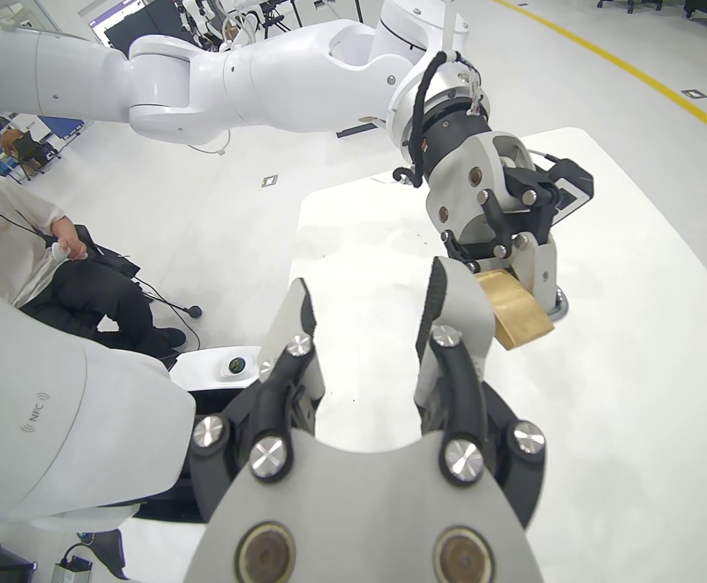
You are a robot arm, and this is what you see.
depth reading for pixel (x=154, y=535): 545 mm
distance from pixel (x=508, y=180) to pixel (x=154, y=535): 969 mm
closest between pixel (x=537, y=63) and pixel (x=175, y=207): Pixel (x=537, y=63)
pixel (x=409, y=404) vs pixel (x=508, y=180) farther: Pixel (x=409, y=404)
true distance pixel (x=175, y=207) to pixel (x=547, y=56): 3522 mm
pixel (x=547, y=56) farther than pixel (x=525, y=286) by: 1888 mm
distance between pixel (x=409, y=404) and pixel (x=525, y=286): 217 mm
